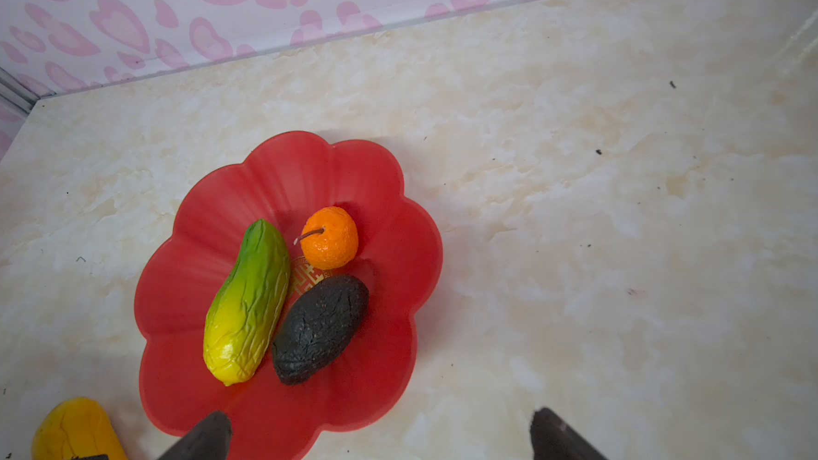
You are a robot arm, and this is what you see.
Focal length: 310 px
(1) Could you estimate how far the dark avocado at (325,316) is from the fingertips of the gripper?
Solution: 0.133 m
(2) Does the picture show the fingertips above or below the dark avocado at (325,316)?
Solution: below
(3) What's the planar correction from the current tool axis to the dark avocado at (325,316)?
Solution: 0.034 m to the left; 0.052 m down
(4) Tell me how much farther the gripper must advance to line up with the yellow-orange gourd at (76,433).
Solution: 0.102 m
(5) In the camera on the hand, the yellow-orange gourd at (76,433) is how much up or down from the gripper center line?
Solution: 0.150 m down
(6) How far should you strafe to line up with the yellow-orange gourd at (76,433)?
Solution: 0.241 m to the left
